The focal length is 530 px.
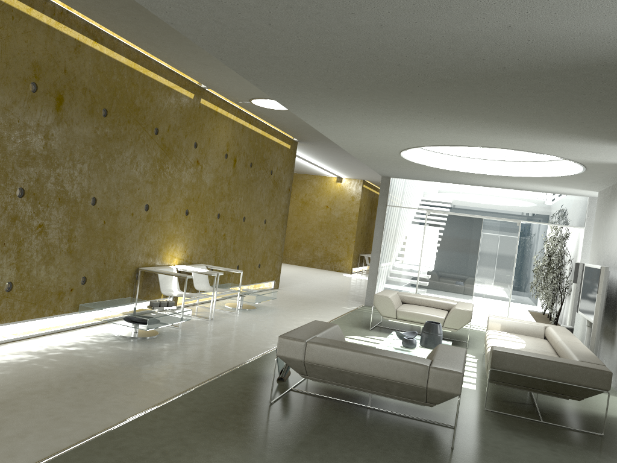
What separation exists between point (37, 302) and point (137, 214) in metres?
1.75

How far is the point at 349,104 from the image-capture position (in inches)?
202

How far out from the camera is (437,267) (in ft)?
34.9

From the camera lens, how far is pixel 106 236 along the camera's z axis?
6.28 metres

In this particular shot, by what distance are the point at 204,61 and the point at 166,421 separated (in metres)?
4.34

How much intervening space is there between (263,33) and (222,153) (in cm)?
532

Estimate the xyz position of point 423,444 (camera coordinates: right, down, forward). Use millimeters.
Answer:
(851, 1579, 3961)

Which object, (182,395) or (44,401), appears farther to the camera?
(182,395)

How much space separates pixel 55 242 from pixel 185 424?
2.79 metres

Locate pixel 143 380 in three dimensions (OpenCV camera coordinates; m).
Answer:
(-1.42, 1.27, 4.58)

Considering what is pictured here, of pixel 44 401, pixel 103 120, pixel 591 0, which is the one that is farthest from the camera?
pixel 103 120

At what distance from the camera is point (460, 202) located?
1059cm

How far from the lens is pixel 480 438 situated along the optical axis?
4.24 meters

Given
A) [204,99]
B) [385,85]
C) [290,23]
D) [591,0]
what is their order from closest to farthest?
[591,0] < [290,23] < [385,85] < [204,99]

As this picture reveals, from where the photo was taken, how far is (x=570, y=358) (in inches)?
205

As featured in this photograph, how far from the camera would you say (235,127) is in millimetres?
9007

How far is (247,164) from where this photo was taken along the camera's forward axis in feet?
31.6

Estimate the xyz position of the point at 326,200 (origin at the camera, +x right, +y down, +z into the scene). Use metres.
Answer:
(0.65, -1.10, 18.88)

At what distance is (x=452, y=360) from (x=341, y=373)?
0.89 metres

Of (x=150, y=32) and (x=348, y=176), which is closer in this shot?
(x=150, y=32)

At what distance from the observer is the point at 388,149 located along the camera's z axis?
755cm

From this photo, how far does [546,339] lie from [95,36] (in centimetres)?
667

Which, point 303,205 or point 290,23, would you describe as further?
point 303,205
